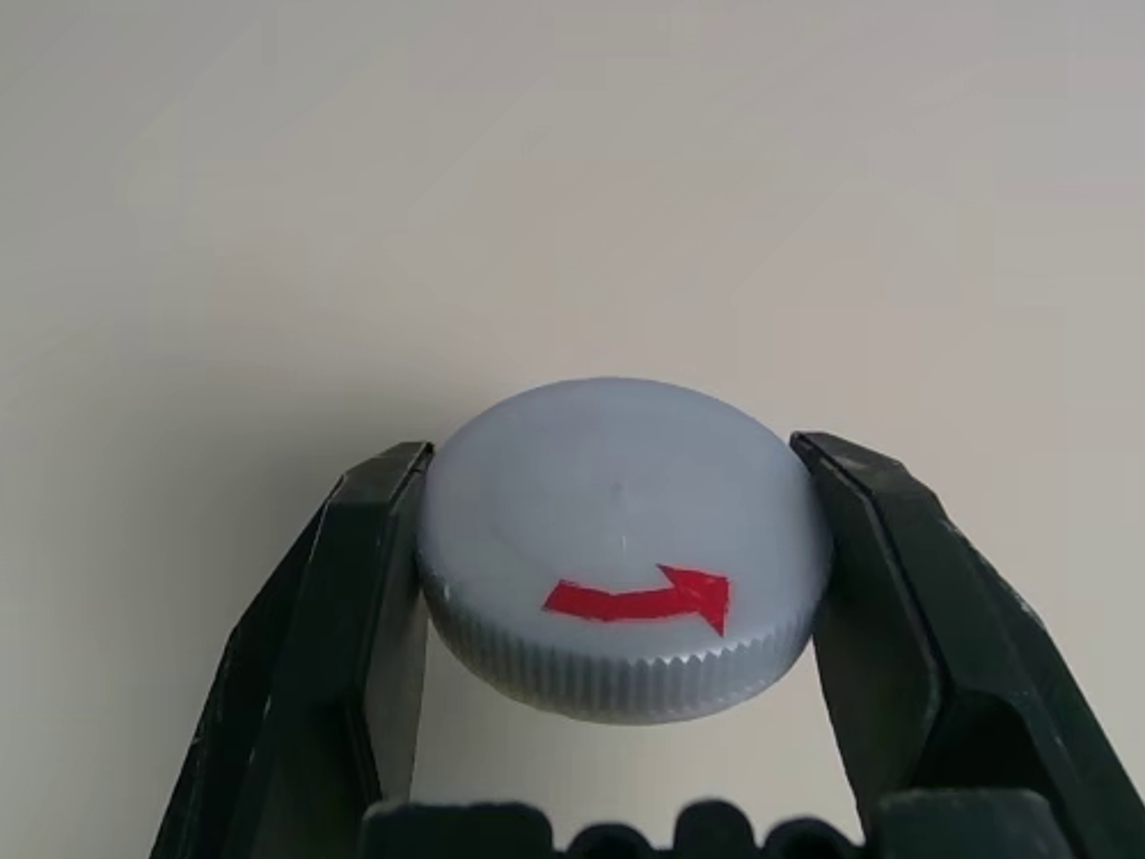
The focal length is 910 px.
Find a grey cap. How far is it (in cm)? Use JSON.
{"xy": [624, 548], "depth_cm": 10.5}
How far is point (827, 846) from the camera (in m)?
0.063
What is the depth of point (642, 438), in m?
0.117
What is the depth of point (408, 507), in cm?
10.7
